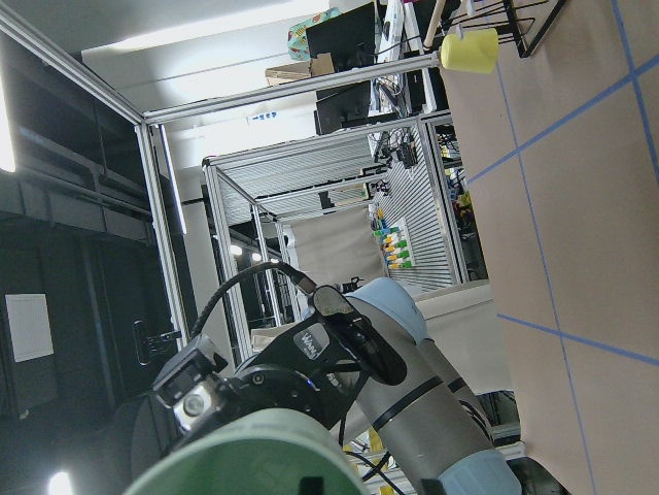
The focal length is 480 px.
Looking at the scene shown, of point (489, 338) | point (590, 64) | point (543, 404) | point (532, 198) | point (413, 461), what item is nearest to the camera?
point (413, 461)

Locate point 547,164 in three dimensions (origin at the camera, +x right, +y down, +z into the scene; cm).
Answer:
(41.6, -15.5, 90.9)

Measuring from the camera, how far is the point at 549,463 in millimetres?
1246

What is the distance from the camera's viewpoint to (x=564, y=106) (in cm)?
80.2

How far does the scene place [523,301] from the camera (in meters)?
1.186

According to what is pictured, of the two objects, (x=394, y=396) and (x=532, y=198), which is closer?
(x=394, y=396)

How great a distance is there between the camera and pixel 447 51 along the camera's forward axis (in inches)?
32.60

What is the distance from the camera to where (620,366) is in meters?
0.804

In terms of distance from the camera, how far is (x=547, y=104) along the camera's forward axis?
85.8 cm

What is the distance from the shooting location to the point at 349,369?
37.6 centimetres

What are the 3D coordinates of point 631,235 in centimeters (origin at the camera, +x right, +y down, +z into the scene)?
(44.6, -1.5, 70.0)

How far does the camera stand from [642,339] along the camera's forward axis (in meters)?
0.729

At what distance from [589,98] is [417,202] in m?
1.748

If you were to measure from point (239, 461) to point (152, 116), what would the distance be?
1441 mm

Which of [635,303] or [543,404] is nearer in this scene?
[635,303]

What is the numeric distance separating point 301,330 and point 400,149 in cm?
218.3

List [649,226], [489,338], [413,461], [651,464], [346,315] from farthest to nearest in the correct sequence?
1. [489,338]
2. [651,464]
3. [649,226]
4. [413,461]
5. [346,315]

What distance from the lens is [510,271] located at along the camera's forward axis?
1240 millimetres

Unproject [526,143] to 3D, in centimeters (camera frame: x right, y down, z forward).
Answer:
(40.6, -21.0, 97.9)

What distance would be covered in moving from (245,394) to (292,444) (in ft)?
0.447

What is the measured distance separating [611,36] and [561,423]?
33.47 inches

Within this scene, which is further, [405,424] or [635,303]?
[635,303]

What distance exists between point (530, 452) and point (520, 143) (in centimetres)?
91.9
